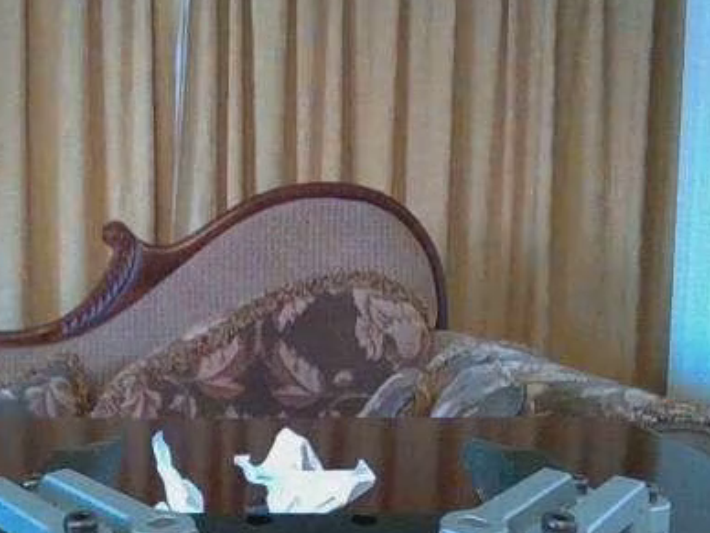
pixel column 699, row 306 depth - 7 feet.
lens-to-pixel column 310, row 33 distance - 7 feet.
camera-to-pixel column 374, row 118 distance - 8 feet.
